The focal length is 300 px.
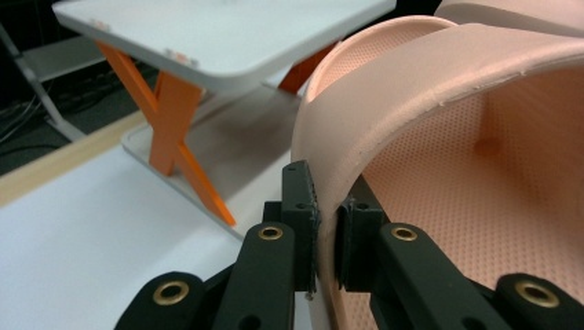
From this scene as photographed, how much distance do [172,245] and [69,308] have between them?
0.09 m

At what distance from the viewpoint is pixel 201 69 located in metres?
0.18

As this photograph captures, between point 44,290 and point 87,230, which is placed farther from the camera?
point 87,230

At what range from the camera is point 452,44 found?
0.08 m

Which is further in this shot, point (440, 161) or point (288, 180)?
point (440, 161)

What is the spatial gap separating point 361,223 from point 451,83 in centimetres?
4.0

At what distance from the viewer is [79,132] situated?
1519 millimetres

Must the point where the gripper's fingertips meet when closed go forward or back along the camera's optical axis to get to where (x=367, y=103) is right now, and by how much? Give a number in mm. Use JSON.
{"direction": "back", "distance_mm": 29}

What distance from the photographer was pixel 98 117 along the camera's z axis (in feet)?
5.50

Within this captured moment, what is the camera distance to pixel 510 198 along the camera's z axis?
0.16 m

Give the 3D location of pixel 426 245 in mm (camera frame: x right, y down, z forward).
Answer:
(30, 18, 66)

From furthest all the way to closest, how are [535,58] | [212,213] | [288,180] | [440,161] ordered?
[212,213] → [440,161] → [288,180] → [535,58]

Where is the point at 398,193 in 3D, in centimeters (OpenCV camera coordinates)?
(6.0, 1.6, 16.8)

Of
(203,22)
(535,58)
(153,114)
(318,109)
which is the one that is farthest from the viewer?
(153,114)

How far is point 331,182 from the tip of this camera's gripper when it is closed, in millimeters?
32

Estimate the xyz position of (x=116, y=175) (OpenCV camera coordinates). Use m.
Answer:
(-0.212, 0.012, 0.360)

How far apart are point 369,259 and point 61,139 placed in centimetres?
188.9

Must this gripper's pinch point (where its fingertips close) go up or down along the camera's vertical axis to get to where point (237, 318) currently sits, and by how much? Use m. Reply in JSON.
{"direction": "down", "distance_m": 0.017}

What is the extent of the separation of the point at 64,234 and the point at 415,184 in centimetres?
33.1

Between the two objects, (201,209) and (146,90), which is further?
(201,209)

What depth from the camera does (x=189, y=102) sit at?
21.6 centimetres

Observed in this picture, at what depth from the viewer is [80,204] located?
1.072 ft

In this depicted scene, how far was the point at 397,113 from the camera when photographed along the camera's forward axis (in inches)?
2.90

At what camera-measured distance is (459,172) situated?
0.17 meters

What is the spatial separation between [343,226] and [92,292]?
0.27 metres

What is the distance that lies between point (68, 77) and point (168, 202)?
2.06 m

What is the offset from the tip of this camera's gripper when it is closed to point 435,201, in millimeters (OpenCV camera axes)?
(68, 12, 48)
